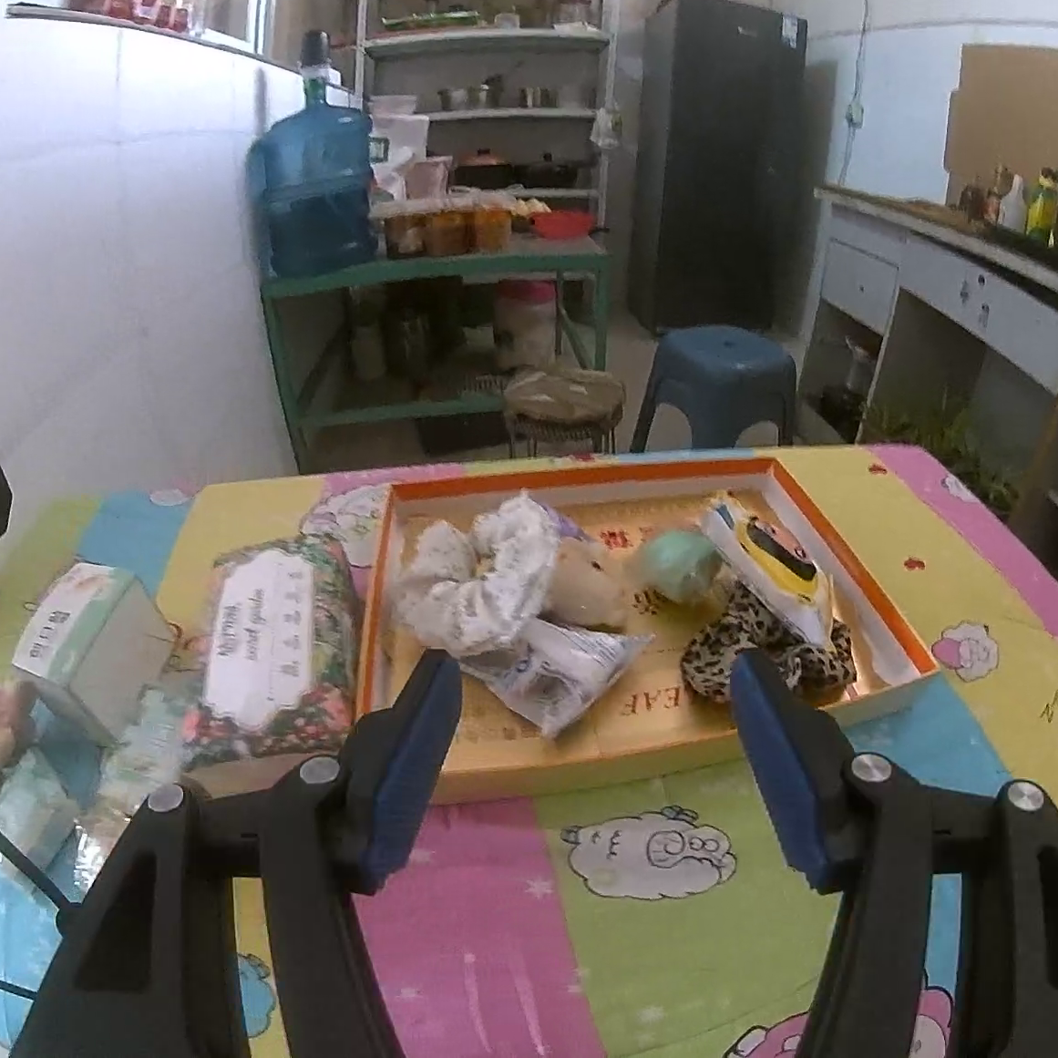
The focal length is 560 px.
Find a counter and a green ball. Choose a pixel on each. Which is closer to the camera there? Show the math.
Counter: at (1052, 303), depth: about 66.5 cm
Green ball: at (678, 567), depth: about 31.1 cm
Comparison: 31.1 < 66.5
Closer to the camera: green ball
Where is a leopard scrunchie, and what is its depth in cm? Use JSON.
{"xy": [711, 659], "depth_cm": 29.3}
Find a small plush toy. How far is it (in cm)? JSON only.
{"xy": [593, 585], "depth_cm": 30.0}
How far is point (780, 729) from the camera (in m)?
0.087
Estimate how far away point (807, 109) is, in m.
1.916
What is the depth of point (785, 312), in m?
2.342
